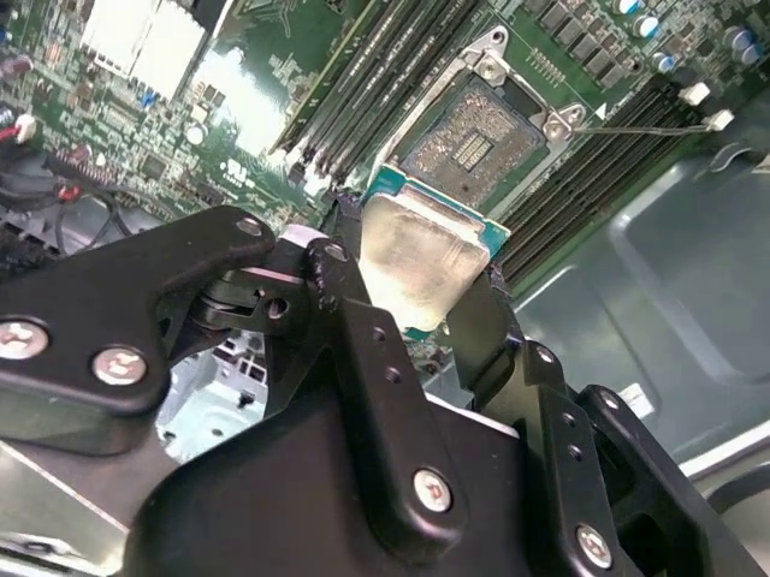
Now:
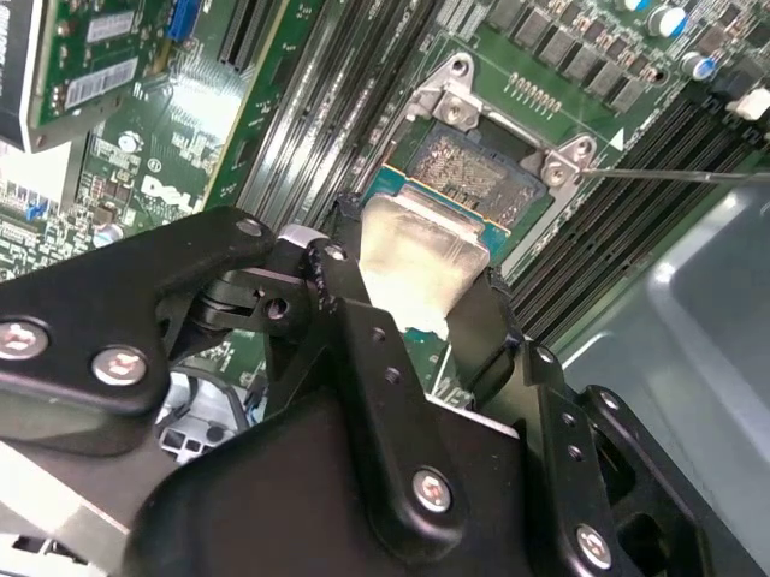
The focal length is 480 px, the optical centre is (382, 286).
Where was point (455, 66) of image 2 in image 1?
[494, 36]
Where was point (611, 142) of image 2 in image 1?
[596, 112]
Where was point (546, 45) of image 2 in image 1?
[562, 29]
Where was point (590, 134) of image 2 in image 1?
[582, 103]
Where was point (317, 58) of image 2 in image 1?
[395, 14]
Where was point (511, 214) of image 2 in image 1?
[517, 158]
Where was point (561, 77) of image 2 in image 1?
[568, 56]
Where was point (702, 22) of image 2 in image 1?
[668, 31]
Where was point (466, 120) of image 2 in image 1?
[496, 78]
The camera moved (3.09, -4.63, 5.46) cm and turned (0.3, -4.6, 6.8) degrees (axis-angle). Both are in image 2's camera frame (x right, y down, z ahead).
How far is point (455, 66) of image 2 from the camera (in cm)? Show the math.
In image 1: (494, 36)
Lens distortion: small
Corrected for the turn = (494, 36) rotated by (-0.3, 4.6, -6.8) degrees = (504, 20)
Parallax in x = 504 - 455 = 49 px
Pixels from centre = 504 - 382 = 122 px
Depth = (focal length · move right - pixels from centre · move ahead) / parallax = (480 · 3.09 - 122 · 5.46) / 49 = (1483.2 - 666.12) / 49 = 817.08 / 49 = 16.7 cm
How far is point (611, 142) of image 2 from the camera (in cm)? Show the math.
In image 1: (596, 112)
Lens distortion: small
Corrected for the turn = (596, 112) rotated by (-0.3, 4.6, -6.8) degrees = (620, 81)
Parallax in y = 81 - 142 = -61 px
Pixels from centre = 81 - 286 = -205 px
Depth = (focal length · move down - pixels from centre · move ahead) / parallax = (480 · (-4.63) - (-205) · 5.46) / (-61) = (-2222.4 - (-1119.3)) / (-61) = -1103.1 / (-61) = 18.1 cm
